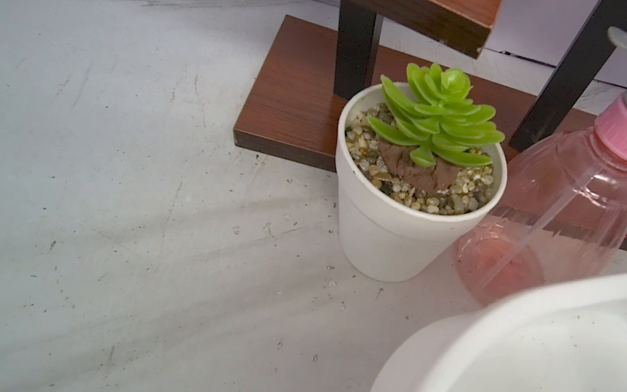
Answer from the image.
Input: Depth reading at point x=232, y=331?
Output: 8.4 inches
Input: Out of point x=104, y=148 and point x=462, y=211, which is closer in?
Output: Point x=462, y=211
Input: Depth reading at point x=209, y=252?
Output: 9.5 inches
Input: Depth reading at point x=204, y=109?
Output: 12.4 inches
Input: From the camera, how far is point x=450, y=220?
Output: 6.6 inches
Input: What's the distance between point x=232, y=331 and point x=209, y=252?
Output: 2.0 inches
